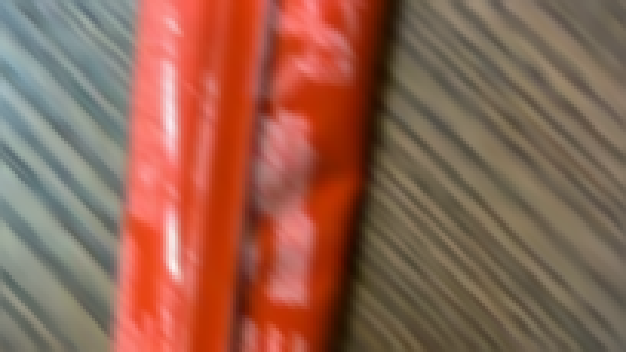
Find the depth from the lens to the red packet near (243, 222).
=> Its depth is about 8.3 cm.
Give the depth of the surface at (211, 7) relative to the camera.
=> Close to 8.1 cm.
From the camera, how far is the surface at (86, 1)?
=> 9.3 cm.
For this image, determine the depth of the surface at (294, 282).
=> Around 8.4 cm.
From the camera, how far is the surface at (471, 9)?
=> The surface at (471, 9) sits about 8.4 cm away.
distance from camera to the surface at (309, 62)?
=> 8.1 cm.
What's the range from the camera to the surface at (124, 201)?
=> It's 8.9 cm away.
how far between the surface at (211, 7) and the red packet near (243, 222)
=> Close to 2.5 cm.
